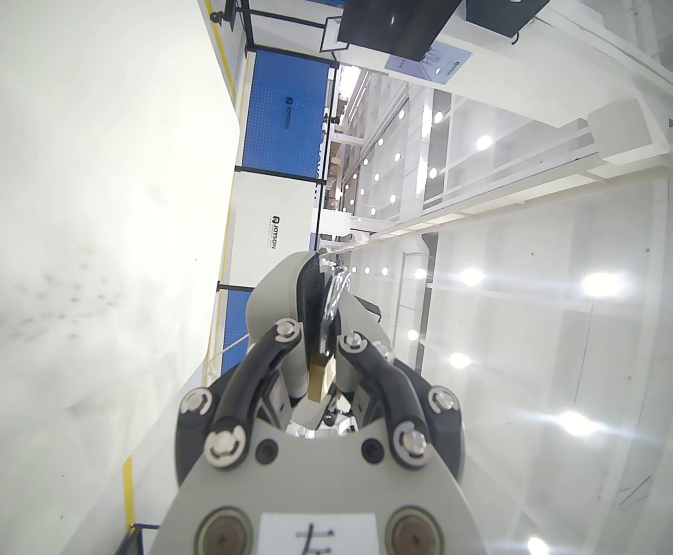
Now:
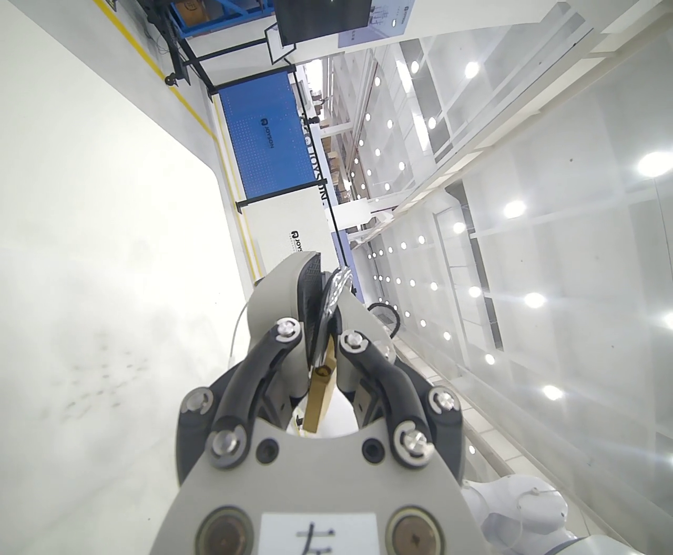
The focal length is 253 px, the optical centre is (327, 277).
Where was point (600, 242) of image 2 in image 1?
[529, 330]
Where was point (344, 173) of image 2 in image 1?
[339, 182]
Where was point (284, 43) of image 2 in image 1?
[339, 38]
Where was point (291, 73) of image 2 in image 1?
[332, 69]
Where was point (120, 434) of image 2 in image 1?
[66, 371]
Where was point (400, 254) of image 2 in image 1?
[361, 277]
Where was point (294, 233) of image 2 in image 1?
[275, 218]
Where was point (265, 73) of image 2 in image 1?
[308, 57]
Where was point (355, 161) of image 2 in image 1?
[354, 176]
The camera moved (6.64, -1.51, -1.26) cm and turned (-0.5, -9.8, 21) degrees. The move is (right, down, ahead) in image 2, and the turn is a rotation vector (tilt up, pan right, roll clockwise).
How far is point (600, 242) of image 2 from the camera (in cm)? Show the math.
Same point in image 1: (529, 330)
Lens distortion: too large to triangulate
Depth by eye ≈ 317.5 cm
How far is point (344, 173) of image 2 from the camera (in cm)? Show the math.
Same point in image 1: (339, 182)
Lens distortion: small
Without the rotation = (339, 182) rotated by (0.5, 9.8, -21) degrees = (346, 173)
Parallax in x = 346 - 344 = 2 px, too small to triangulate
Depth by eye ≈ 695.1 cm
